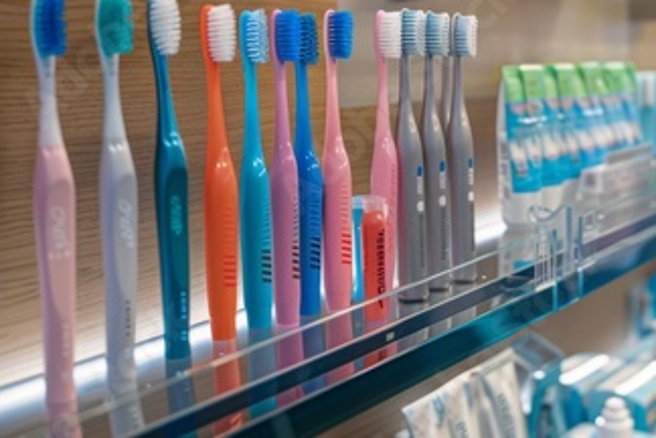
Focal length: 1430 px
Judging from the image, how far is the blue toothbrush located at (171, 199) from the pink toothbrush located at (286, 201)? 6.8 cm.
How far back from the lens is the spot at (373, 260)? 76.2 cm.
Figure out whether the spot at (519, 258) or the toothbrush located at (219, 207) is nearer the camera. The toothbrush located at (219, 207).
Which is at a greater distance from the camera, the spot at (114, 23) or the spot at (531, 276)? The spot at (531, 276).
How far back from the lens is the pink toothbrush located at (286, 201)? 71.8 cm.
